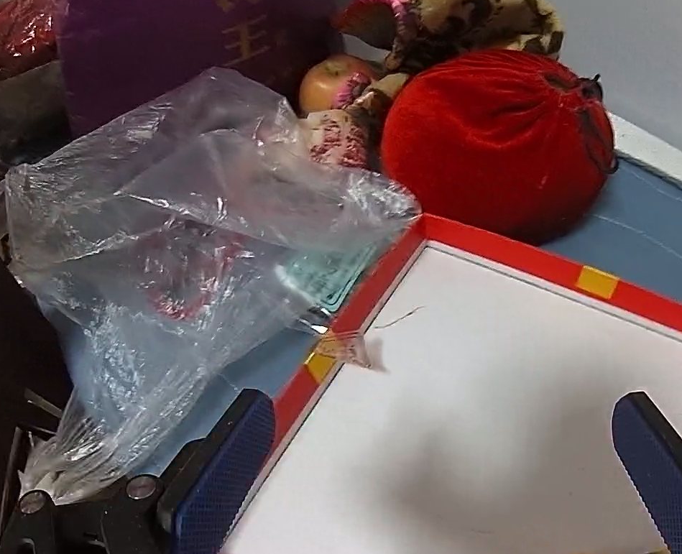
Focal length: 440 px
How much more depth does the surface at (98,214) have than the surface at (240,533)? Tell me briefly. Something like 6.0 centimetres.
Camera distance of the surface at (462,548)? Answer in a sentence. The camera is 17.4 centimetres from the surface at (462,548).
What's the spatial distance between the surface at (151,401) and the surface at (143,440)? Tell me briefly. About 2.3 centimetres apart.
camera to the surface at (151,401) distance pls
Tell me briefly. Roughly 22.6 centimetres from the viewpoint.
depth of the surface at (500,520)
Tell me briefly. Somewhere near 17.9 centimetres.
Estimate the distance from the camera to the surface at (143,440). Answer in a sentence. The depth is 21.9 centimetres.
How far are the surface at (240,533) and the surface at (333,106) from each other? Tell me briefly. approx 32.3 centimetres
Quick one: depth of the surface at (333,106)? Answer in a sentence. It's about 36.1 centimetres away.
